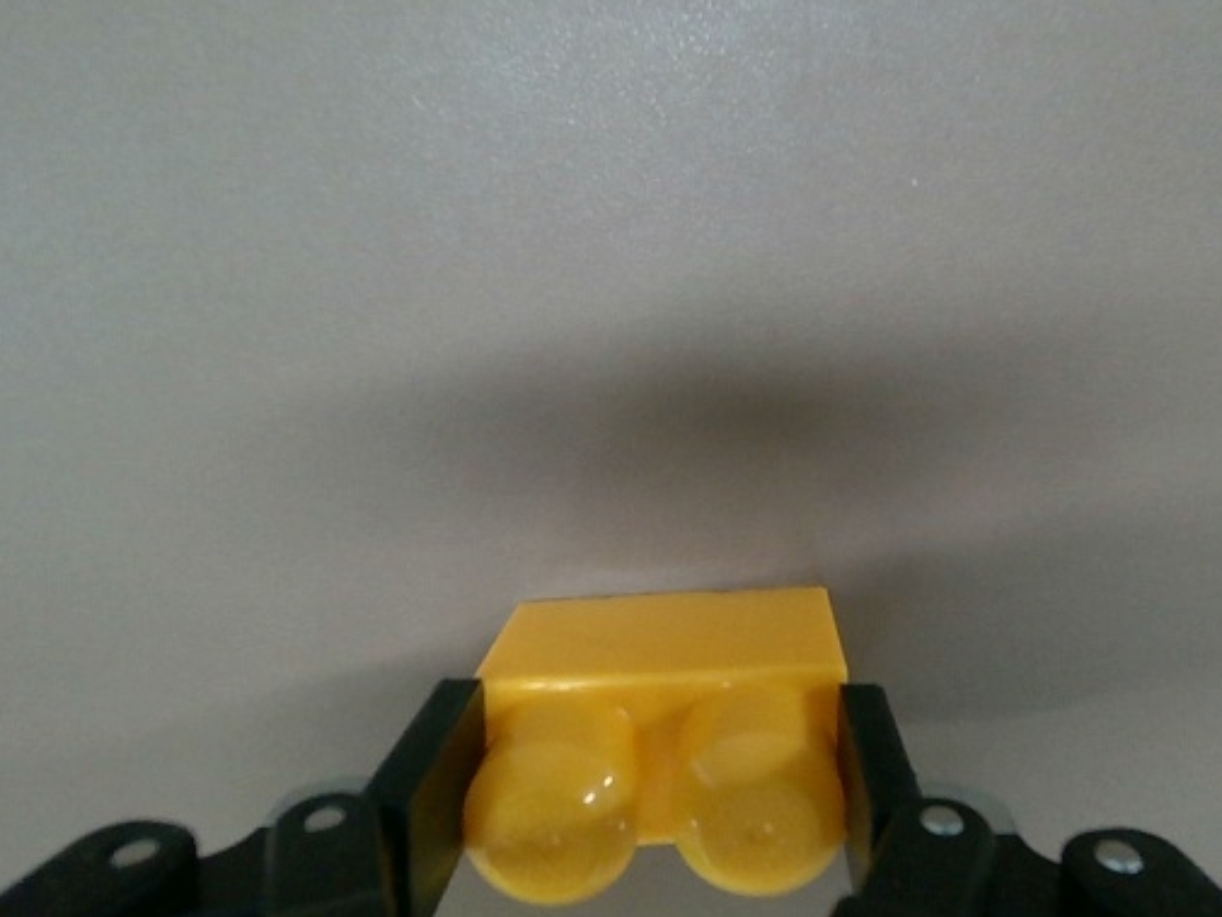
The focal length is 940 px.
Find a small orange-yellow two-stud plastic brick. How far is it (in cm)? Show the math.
Location: (671, 714)
Endpoints: (648, 597), (659, 844)
Size in pixels = √((659 - 648)² + (844 - 597)²) = 247 px
Actual size ≈ 4.4 cm
Distance from the camera = focal length · actual size / size in pixels = 940 · 4.4 / 247 = 16.7 cm
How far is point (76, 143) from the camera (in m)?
0.172
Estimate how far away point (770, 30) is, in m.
0.166
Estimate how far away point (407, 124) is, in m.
0.170
